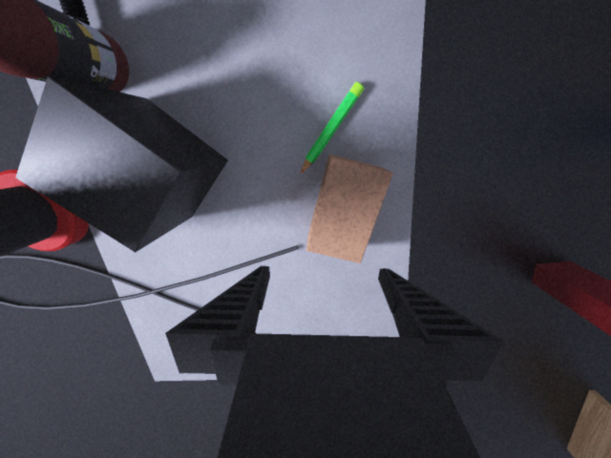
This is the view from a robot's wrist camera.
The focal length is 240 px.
The box at pixel (347, 208) nearer to the lens than the point at (432, 294)?
A: Yes
B: No
A
Of the two, the point at (467, 81) and the point at (100, 205), which is closest to the camera?
A: the point at (100, 205)
B: the point at (467, 81)
A
what is distance of the bottle at pixel (57, 47) to the camera
A: 0.161 m
B: 0.077 m
A
Estimate, in the real 3D scene, the distance from the pencil at pixel (333, 124) to the point at (178, 140).
A: 0.203 m
B: 0.474 m
C: 0.133 m
D: 0.310 m
C
I'm trying to tell which is farther from the camera, the pencil at pixel (333, 124) or the point at (48, 255).
A: the point at (48, 255)
B: the pencil at pixel (333, 124)
A
Could you check if the point at (430, 271) is closer to the camera than 2 m?
A: Yes
B: No
A
What's the distance to the point at (56, 291) from the camera position?
A: 0.065 m
B: 0.691 m
C: 0.143 m
D: 0.315 m
D
Would you say the point at (178, 140) lies more than 0.1 m from where the camera is?
A: No
B: Yes
B
